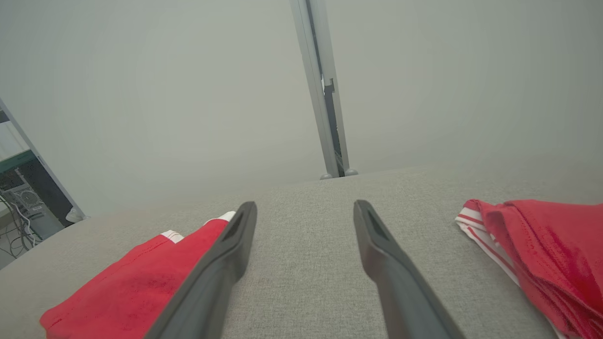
[request] If I'm looking through this camera, how far away is the point at (287, 112)? Reply in plain English.
[reply] It's roughly 69.3 centimetres from the lens.
[request] If I'm looking through this camera, how far away is the point at (287, 62)? Reply in plain English.
[reply] It's roughly 64.7 centimetres from the lens.
[request] If I'm looking through this camera, how far away is the point at (454, 291)? Reply in plain English.
[reply] It's roughly 18.1 centimetres from the lens.
[request] If I'm looking through this camera, how far away is the point at (439, 280)? Reply in plain English.
[reply] It's roughly 19.4 centimetres from the lens.
[request] If I'm looking through this camera, how far away is the point at (408, 241)? Reply in plain English.
[reply] It's roughly 24.4 centimetres from the lens.
